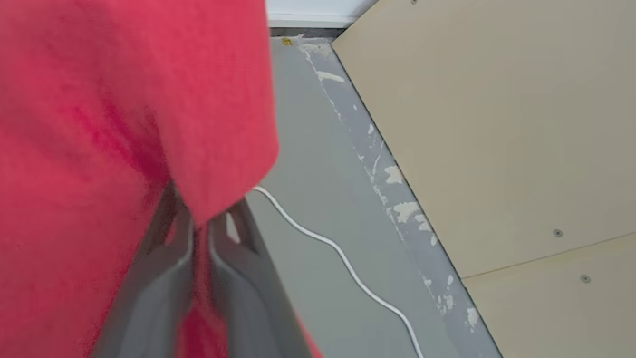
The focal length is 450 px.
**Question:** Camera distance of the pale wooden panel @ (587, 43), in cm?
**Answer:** 66.8 cm

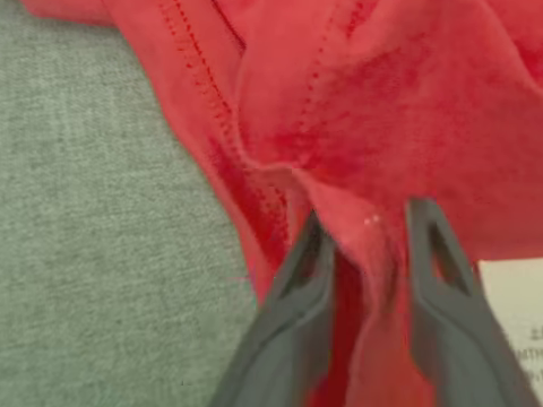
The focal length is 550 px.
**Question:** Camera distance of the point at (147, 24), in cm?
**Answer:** 13.9 cm

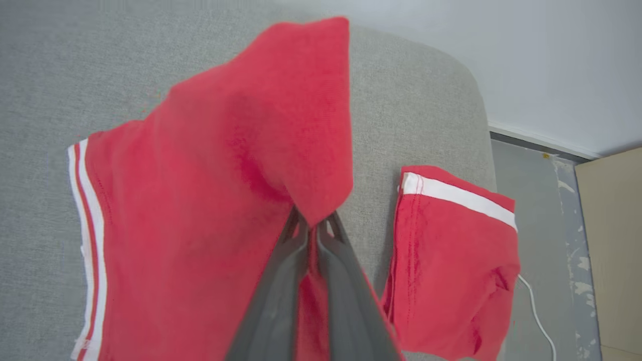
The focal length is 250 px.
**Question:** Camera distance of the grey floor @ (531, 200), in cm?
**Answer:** 72.0 cm

